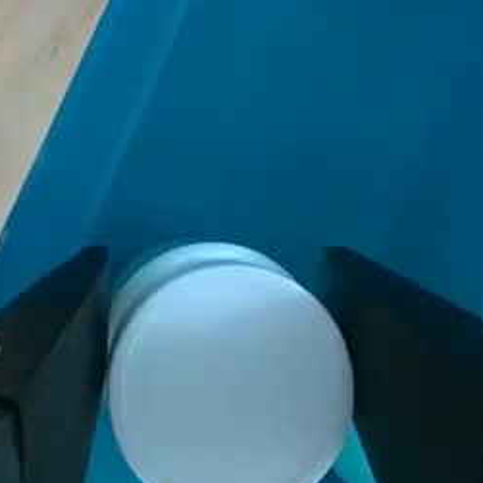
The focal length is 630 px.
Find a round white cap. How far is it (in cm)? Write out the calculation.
Location: (231, 370)
Endpoints: (108, 392), (351, 392)
Span in pixels = 351 - 108 = 243 px
Actual span ≈ 3.1 cm
Depth = focal length * actual span / span in pixels = 630 * 3.1 / 243 = 8.0 cm
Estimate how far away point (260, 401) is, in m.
0.080
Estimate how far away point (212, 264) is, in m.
0.084
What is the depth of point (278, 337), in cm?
8.1
